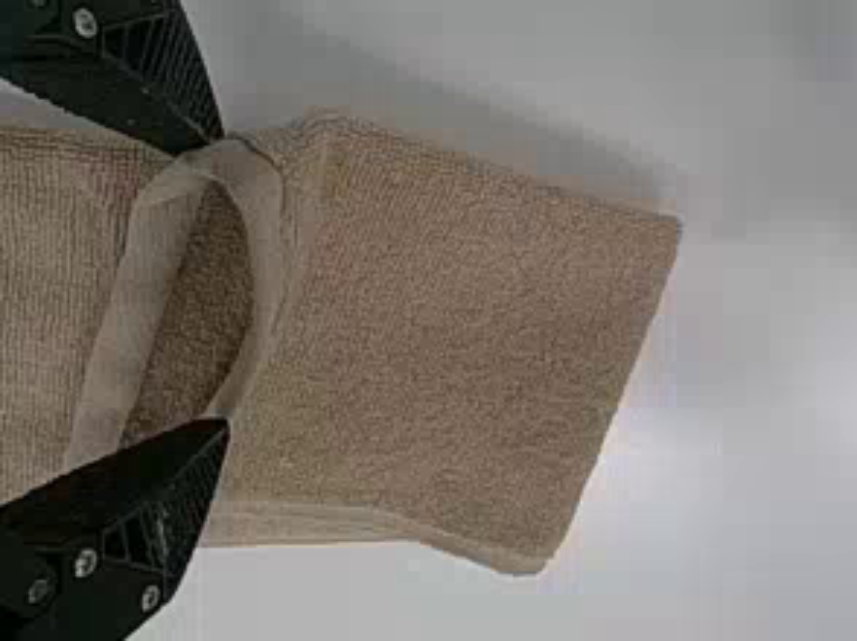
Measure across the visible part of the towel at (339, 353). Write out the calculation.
Actual span ~ 20.2 cm
Endpoints: (90, 275), (601, 436)
Span in pixels = sqrt((601 - 90)**2 + (436 - 275)**2) = 536 px
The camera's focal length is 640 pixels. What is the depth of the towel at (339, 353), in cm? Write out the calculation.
Distance from the camera = focal length * actual span / span in pixels = 640 * 20.2 / 536 = 24.1 cm
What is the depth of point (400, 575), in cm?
31.0
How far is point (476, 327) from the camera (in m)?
0.245
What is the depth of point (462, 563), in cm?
31.7
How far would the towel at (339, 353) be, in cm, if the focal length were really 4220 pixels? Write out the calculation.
Distance from the camera = focal length * actual span / span in pixels = 4220 * 20.2 / 536 = 159.0 cm
